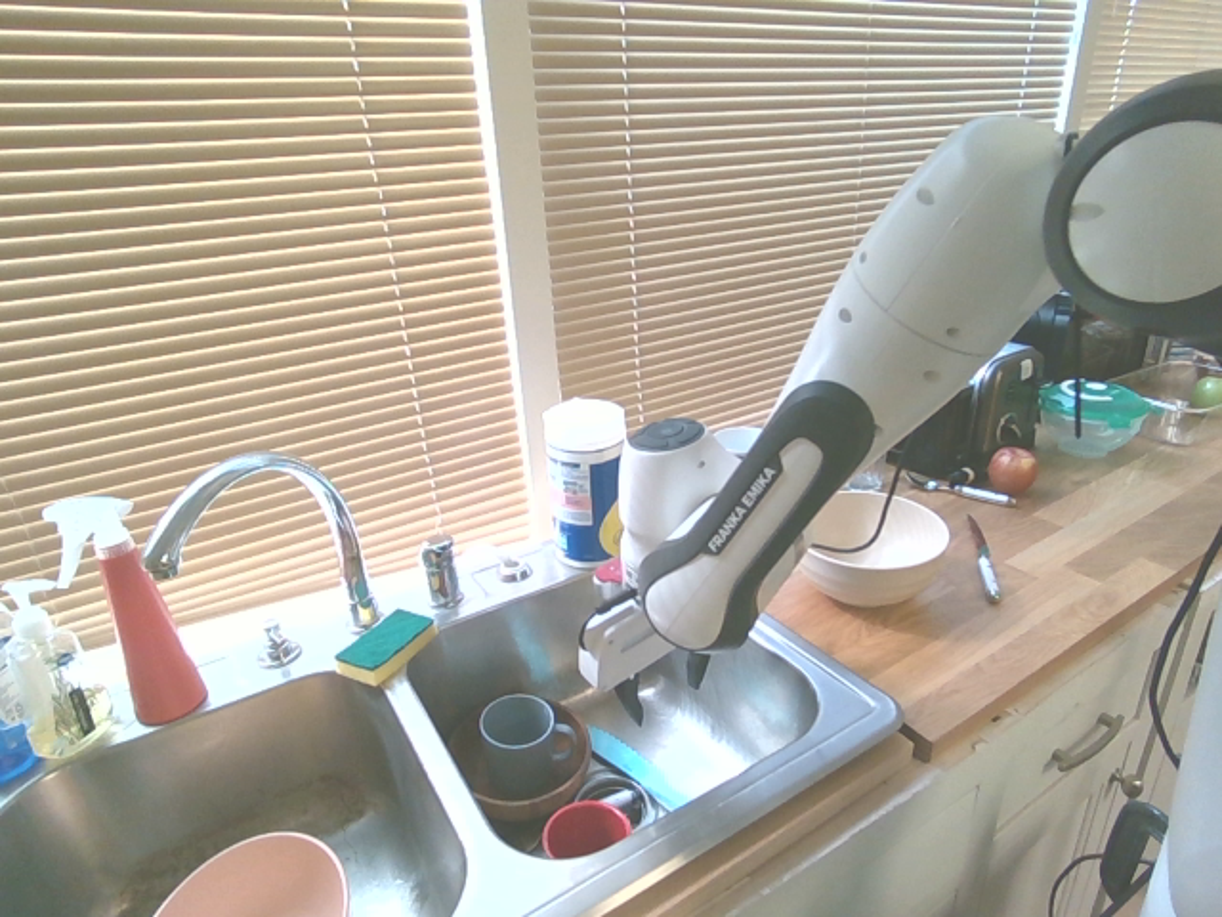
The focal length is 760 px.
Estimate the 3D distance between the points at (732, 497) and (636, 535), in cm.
18.0
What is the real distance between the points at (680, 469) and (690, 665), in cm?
30.5
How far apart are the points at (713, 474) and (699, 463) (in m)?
0.015
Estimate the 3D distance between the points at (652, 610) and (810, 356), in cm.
23.5
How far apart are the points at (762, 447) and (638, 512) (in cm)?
19.6
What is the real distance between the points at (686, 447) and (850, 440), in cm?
19.6
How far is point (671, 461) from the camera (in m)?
0.655
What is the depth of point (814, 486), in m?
0.503
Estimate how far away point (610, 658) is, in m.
0.737
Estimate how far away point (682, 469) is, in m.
0.658
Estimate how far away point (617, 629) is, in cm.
72.8
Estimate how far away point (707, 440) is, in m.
0.677
